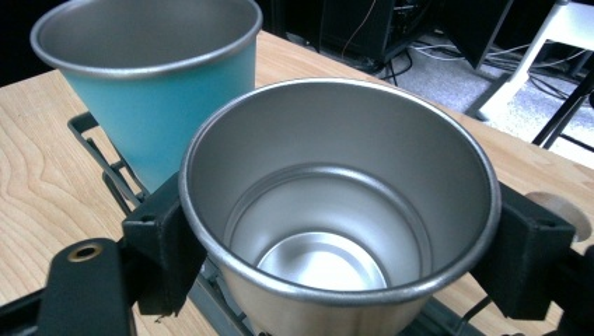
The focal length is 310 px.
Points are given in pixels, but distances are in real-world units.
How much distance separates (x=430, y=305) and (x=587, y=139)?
1.583 metres

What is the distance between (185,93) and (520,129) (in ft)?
5.077

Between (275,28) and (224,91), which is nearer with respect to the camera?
(224,91)

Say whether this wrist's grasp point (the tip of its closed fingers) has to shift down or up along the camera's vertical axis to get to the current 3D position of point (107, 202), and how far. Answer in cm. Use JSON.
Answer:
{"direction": "down", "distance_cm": 2.3}

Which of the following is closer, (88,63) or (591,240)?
(88,63)

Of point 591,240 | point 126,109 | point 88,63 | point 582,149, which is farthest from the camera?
point 582,149

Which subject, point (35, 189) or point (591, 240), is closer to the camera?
point (591, 240)

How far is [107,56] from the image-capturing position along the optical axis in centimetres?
14.4

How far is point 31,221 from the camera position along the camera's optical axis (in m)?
0.242

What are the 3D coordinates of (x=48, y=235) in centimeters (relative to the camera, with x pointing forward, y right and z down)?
(23.3, -19.2, 5.3)

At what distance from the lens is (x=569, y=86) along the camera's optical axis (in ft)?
4.982

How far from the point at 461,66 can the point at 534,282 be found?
6.218 ft

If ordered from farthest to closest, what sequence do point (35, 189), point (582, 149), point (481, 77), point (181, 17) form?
point (481, 77) > point (582, 149) > point (35, 189) > point (181, 17)

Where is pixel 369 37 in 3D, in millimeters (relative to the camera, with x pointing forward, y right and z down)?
(1457, 349, -628)

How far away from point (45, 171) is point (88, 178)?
4.5 centimetres

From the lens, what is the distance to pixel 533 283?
0.216ft

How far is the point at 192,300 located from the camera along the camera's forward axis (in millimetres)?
193

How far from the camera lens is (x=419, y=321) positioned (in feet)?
0.505

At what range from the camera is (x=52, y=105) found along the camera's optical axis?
34.9cm

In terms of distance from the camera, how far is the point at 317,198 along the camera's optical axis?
0.418 feet

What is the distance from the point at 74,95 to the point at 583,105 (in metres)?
1.930

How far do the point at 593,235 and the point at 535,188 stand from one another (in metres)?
0.052

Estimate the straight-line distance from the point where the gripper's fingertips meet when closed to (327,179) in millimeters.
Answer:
12

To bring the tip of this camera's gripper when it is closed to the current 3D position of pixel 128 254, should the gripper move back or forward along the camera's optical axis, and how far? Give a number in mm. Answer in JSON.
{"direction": "back", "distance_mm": 46}

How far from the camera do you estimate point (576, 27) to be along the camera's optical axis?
122.8 centimetres

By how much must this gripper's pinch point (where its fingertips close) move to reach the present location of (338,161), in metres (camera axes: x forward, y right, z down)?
(0.007, 0.008, -0.009)

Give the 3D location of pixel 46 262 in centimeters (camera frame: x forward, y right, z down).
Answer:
(21.8, -18.0, 6.9)
